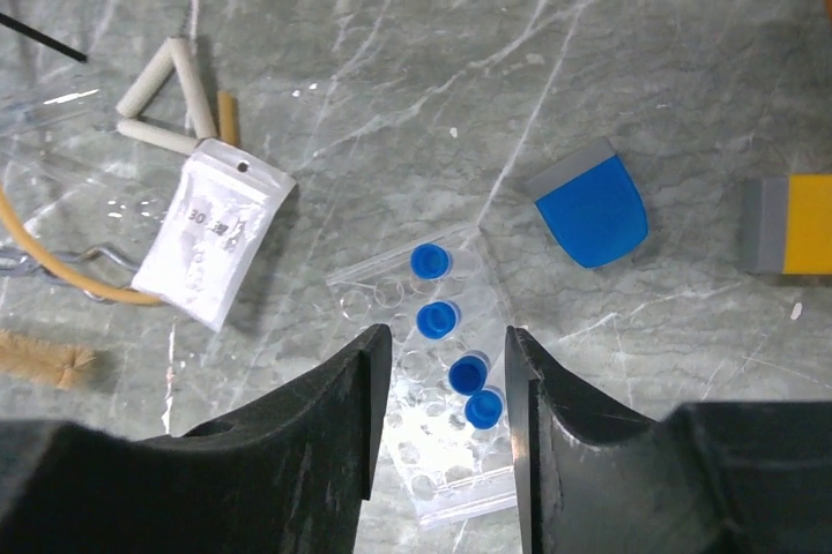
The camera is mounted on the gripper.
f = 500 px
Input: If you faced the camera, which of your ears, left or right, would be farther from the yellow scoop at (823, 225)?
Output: right
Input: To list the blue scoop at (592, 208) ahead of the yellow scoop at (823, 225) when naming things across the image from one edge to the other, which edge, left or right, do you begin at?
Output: left
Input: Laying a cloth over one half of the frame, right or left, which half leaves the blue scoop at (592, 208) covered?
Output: right
